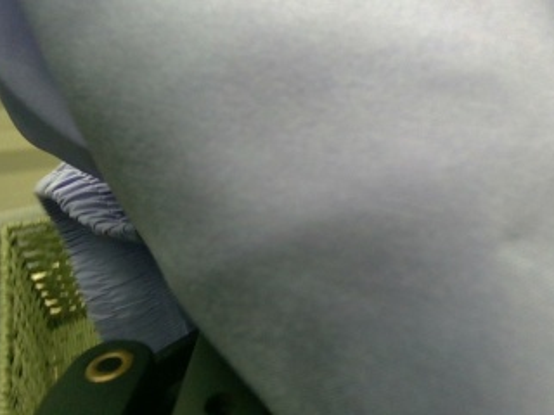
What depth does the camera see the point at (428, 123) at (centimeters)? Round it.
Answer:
5 centimeters
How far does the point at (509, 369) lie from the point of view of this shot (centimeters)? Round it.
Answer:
4 centimeters
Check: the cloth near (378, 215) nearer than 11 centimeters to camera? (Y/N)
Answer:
Y
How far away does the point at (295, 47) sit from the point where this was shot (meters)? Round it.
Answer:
0.05 meters
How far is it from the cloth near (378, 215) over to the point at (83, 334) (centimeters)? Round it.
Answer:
39 centimeters
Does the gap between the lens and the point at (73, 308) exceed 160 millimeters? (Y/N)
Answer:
Y
